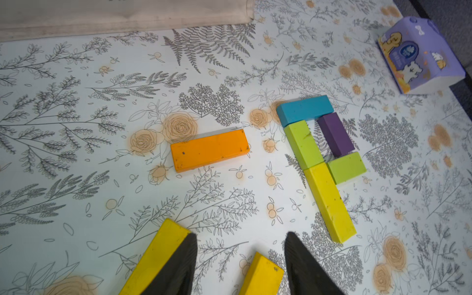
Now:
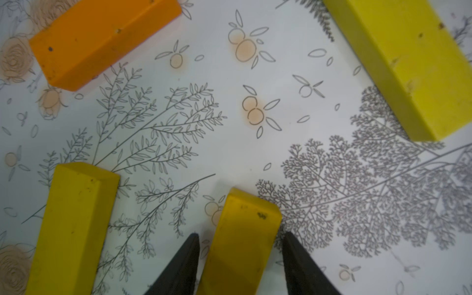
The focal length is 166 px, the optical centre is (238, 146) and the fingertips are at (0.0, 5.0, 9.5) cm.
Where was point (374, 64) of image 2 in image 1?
[319, 203]
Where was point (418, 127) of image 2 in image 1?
[334, 235]
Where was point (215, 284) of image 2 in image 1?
out of view
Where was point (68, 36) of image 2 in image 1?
[194, 150]
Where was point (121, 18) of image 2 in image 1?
[225, 152]
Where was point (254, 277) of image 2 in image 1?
out of view
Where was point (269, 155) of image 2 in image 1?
[276, 236]
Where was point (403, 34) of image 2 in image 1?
[330, 197]
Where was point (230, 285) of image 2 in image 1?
out of view
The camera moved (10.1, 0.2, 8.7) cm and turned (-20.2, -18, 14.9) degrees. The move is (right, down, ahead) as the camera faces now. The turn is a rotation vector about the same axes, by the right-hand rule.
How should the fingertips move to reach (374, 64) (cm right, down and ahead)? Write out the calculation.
Match in image 1: (319, 203)
Lens distortion: small, but non-square pixels can throw off triangulation
Depth by eye ≈ 8.5 cm
Right of the camera ≈ 7.0 cm
Down from the camera ≈ -4.0 cm
Offset = (right, down, depth) − fingertips = (7.0, -4.0, 8.5) − (0.0, 5.0, 9.5) = (7.0, -9.0, -1.0) cm
Is that point where the fingertips would close? no
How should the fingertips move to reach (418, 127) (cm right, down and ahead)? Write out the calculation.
Match in image 1: (334, 235)
Lens distortion: small, but non-square pixels can throw off triangulation
Depth by eye ≈ 8.2 cm
Right of the camera = (x − centre x) × depth / focal length = (418 − 238) × 8.2 / 166 = 8.9 cm
Down from the camera = (y − centre y) × depth / focal length = (127 − 146) × 8.2 / 166 = -0.9 cm
Offset = (right, down, depth) − fingertips = (8.9, -0.9, 8.2) − (0.0, 5.0, 9.5) = (8.9, -5.9, -1.3) cm
Is that point where the fingertips would close? no
